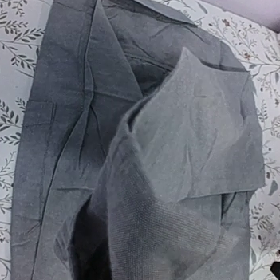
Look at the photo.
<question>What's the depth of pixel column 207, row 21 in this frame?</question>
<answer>Approximately 44.5 cm</answer>
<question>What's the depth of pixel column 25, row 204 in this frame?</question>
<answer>Approximately 25.5 cm</answer>
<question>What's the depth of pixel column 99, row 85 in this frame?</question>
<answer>Approximately 30.3 cm</answer>
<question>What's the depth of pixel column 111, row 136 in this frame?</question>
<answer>Approximately 30.2 cm</answer>
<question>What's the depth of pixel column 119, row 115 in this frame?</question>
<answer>Approximately 30.8 cm</answer>
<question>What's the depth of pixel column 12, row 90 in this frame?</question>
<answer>Approximately 27.6 cm</answer>
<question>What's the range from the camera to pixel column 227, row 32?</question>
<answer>Approximately 46.4 cm</answer>
